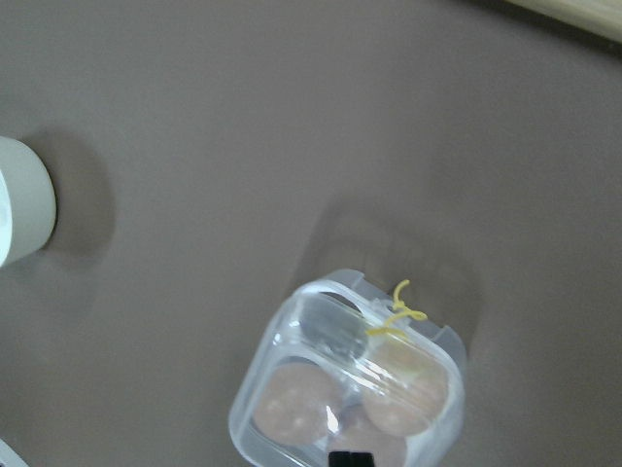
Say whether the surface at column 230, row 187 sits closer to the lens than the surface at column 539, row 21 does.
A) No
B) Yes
A
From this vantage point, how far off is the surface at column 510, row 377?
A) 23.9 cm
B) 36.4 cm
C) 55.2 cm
A
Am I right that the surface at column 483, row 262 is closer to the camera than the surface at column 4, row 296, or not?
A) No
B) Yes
B
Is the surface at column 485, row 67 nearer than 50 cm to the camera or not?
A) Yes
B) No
A
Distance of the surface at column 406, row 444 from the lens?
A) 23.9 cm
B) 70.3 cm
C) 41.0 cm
A
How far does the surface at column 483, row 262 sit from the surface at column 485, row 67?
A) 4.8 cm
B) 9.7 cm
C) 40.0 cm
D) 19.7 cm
B
